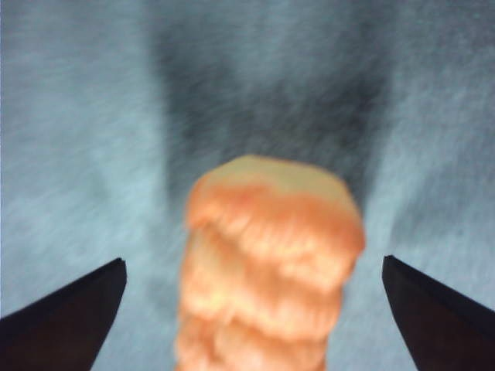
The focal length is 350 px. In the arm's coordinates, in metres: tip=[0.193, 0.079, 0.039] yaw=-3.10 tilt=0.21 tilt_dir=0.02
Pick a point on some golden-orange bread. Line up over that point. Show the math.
Golden-orange bread: pixel (271, 263)
Going straight down, the gripper lands at: (256, 268)
Error right in the image ≈ 0.008 m
Error up in the image ≈ 0.013 m
Image right, in the arm's axes = (cos(yaw), sin(yaw)) = (cos(-3.10), sin(-3.10)) = (-0.999, -0.042)
Image up, in the arm's axes = (-sin(yaw), cos(yaw)) = (0.042, -0.999)
Move = error right × image right + error up × image up = 0.008 × (-0.999, -0.042) + 0.013 × (0.042, -0.999) = (-0.007, -0.013) m
New position = tip + move = (0.193, 0.079) + (-0.007, -0.013) = (0.186, 0.066) m
Length of the move = √((-0.007)² + (-0.013)²) = 0.015 m
Lined up to begin with (within 0.02 m)? 0.015 < 0.02, so yes
